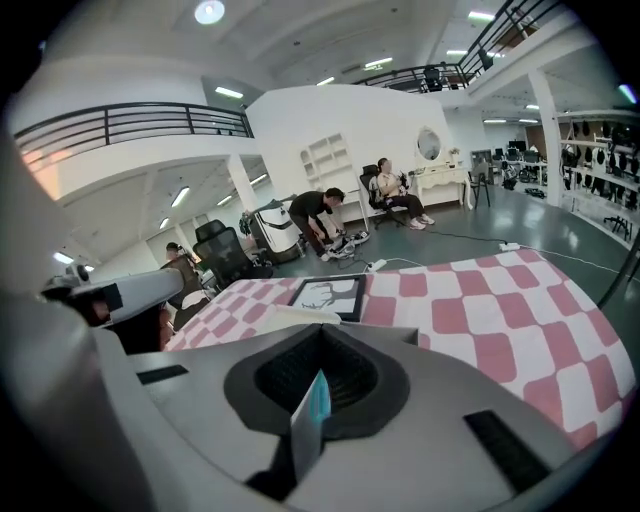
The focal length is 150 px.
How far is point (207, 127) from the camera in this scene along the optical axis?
2.169 metres

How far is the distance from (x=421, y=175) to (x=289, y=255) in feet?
8.548

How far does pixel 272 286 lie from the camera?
536 millimetres

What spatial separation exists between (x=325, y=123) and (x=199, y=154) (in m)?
2.335

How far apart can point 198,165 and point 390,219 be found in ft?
13.676

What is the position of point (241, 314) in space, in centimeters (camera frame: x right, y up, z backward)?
(-25.2, -20.2, -42.4)

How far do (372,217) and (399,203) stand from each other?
0.870 metres

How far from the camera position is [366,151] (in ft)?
7.940

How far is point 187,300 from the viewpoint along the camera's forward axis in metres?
1.336

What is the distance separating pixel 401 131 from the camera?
208.9 centimetres

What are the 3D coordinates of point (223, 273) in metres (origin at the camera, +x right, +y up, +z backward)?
(-1.061, -0.253, -1.464)

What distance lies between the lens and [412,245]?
5.677ft

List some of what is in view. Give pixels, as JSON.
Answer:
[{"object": "thin pale sheet", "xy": [306, 427]}]

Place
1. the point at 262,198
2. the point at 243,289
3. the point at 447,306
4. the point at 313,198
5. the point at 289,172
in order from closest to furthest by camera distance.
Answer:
the point at 447,306, the point at 243,289, the point at 313,198, the point at 289,172, the point at 262,198

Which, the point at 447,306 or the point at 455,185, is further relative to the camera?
the point at 455,185

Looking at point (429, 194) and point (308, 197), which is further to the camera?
point (429, 194)

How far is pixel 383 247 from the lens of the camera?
1939mm

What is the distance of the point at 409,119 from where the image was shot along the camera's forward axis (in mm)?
1947
